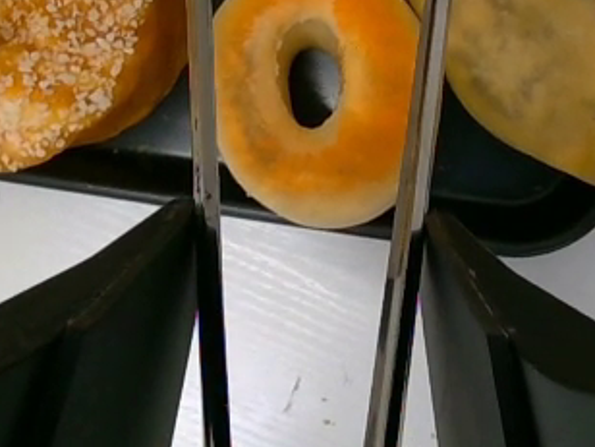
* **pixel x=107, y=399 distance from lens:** 9.7 centimeters
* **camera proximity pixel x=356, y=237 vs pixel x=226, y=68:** Pixel x=226, y=68
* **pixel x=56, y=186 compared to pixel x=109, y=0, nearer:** Pixel x=109, y=0
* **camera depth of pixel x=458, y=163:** 29.3 centimeters
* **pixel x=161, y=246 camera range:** 12.3 centimeters
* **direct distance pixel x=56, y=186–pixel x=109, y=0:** 9.7 centimeters
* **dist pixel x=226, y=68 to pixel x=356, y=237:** 9.0 centimeters
